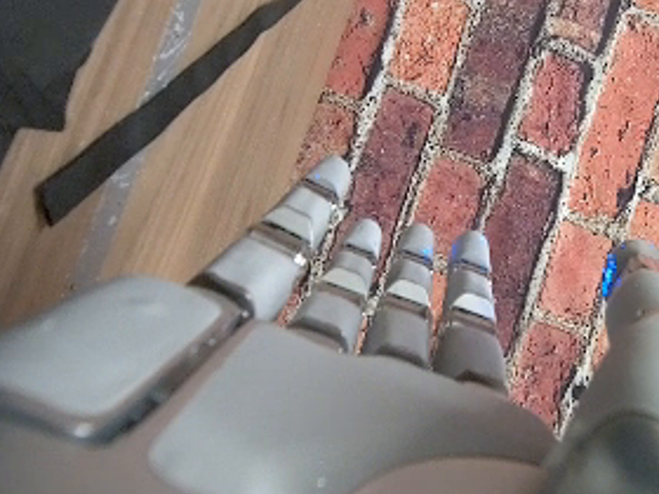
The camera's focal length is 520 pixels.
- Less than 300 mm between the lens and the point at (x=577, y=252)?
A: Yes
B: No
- B
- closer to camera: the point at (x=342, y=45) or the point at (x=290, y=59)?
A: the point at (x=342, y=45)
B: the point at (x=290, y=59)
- B
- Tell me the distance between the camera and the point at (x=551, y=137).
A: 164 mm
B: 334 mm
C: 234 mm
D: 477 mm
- D
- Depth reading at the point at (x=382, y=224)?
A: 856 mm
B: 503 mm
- B
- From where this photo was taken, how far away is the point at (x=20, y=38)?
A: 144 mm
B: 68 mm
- A
